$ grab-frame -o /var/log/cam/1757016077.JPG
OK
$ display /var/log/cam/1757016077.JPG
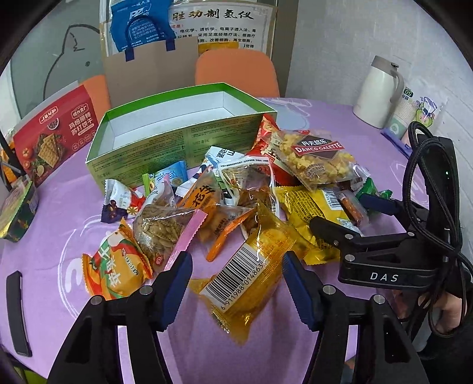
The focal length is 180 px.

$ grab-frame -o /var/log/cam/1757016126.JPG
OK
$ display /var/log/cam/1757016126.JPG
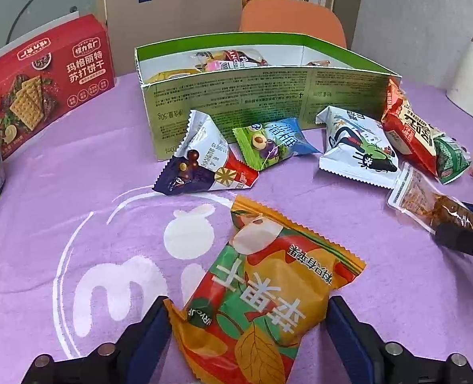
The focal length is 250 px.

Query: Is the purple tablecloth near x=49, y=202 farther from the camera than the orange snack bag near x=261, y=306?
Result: yes
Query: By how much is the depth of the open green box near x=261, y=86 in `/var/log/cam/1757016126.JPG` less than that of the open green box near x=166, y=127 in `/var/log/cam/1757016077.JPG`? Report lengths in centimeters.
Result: 15.1 centimetres
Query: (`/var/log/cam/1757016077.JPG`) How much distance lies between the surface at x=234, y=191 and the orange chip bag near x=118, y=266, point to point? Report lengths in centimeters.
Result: 14.1 centimetres
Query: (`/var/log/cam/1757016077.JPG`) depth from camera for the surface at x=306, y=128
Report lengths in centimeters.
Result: 35.8 centimetres
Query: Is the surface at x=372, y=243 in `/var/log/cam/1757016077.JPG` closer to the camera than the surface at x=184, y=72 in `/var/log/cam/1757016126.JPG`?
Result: yes
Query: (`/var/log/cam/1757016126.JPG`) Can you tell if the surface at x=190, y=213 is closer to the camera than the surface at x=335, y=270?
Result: no
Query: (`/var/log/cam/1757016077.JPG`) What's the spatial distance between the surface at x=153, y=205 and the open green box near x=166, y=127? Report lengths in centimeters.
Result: 26.1 centimetres
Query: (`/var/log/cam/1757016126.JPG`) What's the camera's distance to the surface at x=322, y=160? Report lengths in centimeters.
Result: 17.2 centimetres
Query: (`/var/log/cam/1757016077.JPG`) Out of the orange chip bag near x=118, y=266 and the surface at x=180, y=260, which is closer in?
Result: the surface at x=180, y=260
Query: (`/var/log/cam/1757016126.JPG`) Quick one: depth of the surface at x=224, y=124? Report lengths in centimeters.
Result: 19.9 centimetres
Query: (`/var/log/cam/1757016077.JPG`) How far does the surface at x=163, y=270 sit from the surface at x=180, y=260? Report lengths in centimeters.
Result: 6.7 centimetres
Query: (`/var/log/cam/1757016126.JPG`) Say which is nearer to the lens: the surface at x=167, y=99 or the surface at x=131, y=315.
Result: the surface at x=131, y=315
